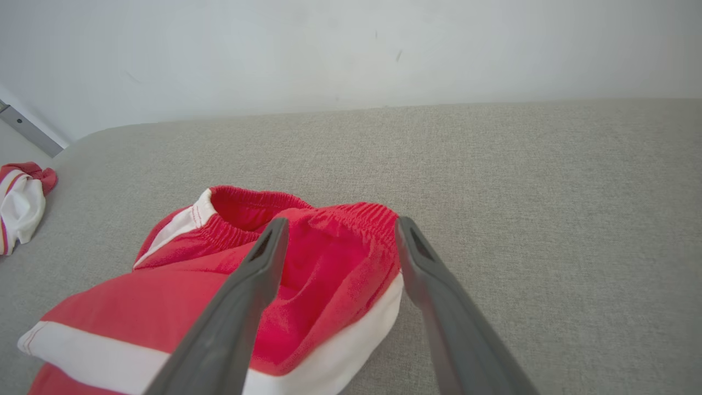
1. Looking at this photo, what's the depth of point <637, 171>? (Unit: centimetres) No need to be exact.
20 centimetres
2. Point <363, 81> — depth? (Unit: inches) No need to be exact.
18 inches
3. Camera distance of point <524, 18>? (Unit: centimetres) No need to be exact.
33 centimetres
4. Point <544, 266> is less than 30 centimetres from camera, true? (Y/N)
Y
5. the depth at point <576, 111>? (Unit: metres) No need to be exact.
0.26 metres
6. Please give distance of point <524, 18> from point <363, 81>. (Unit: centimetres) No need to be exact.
23 centimetres
